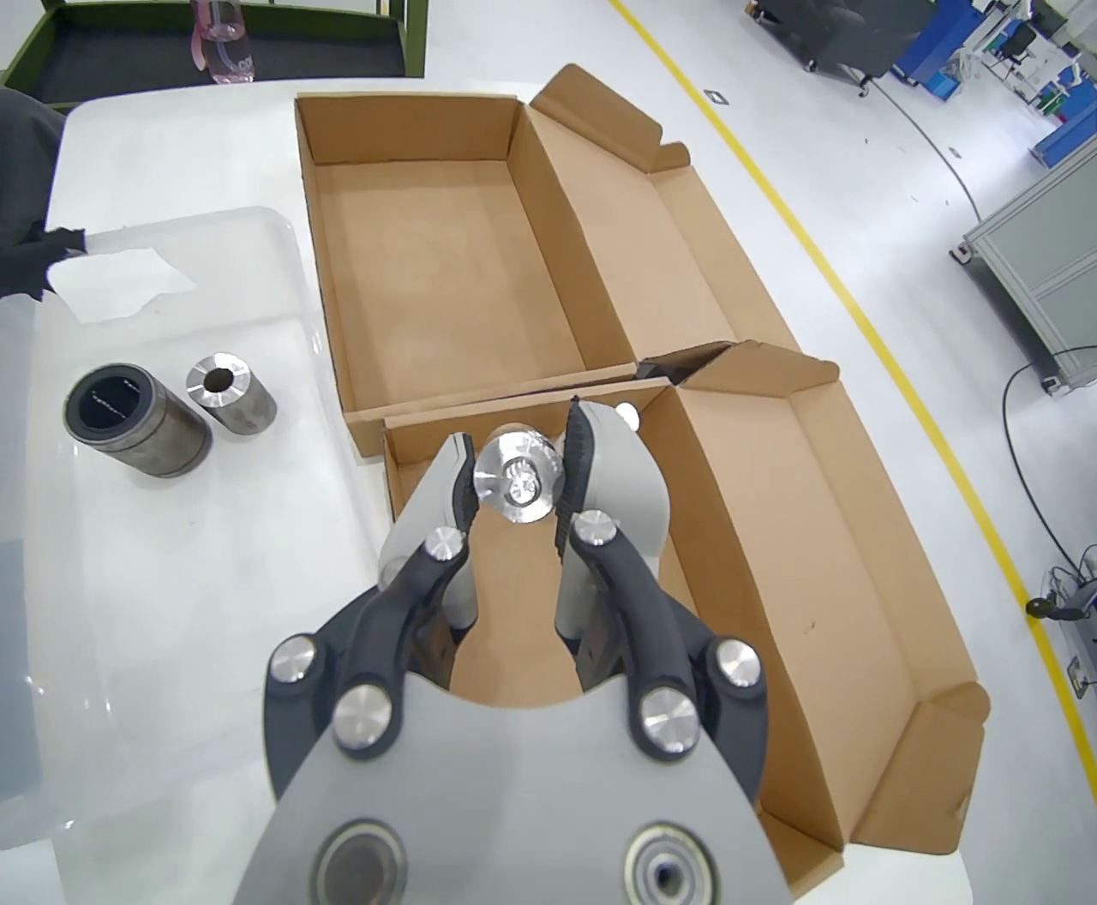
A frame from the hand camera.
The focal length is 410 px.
In 'the shiny steel cylinder seen at column 513, row 491 is ___ the camera than the steel bushing', which phrase, farther from or closer to, would make the sentence right?

Closer to.

When the steel bushing is spotted after the shiny steel cylinder seen at column 513, row 491 during a straight side-to-side glance across the photo, toward which side, left or right, is the glance moving?

Left.

If the steel bushing is handed over to where the shiny steel cylinder seen at column 513, row 491 sits, which way does it travel in the image, left or right?

Right.

